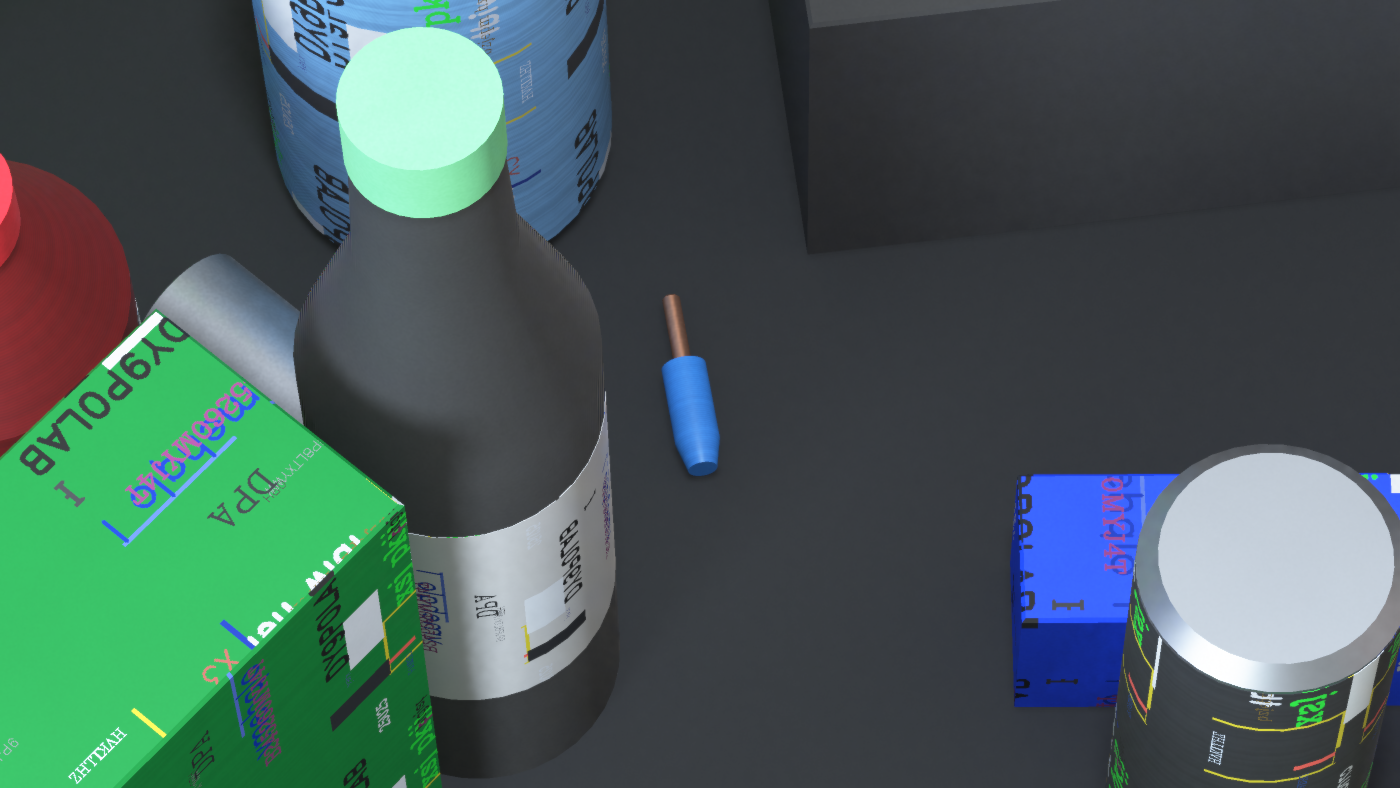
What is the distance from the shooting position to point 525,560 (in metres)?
1.08

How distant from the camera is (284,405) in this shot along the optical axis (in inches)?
46.34

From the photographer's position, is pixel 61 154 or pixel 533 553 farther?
pixel 61 154

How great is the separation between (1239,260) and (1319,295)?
2.0cm

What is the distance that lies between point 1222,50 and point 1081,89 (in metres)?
0.03

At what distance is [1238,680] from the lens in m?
1.03

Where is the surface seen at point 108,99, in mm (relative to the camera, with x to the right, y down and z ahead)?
(-135, -67, 1251)

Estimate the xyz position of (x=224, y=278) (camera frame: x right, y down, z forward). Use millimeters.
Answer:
(-104, -25, 1192)

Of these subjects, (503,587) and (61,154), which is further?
(61,154)

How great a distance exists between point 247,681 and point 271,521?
0.100 ft

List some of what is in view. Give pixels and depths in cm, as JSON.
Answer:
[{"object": "plug", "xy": [689, 397], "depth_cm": 120.1}]

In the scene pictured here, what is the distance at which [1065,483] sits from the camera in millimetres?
1153

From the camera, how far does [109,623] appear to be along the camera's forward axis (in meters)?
1.01

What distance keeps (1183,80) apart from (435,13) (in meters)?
0.17

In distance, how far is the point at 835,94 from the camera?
3.834 feet

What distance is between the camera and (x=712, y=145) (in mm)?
1243

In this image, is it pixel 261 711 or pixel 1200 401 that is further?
pixel 1200 401

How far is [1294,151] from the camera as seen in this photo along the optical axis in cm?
121.5
